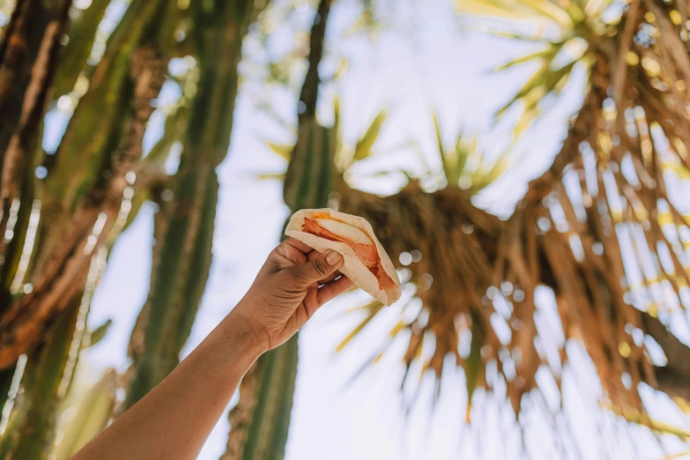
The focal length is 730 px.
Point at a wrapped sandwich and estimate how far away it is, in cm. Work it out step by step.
Pixel: (351, 248)
Edge pixels: (298, 211), (400, 291)
Span in the image = √((400 - 298)² + (291 - 211)²) = 130 px
True span ≈ 13.3 cm
Distance from the camera = focal length × true span / span in the image = 730 × 13.3 / 130 = 74.7 cm
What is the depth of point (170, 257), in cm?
97.7
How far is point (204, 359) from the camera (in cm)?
63.6
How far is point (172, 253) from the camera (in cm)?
98.3
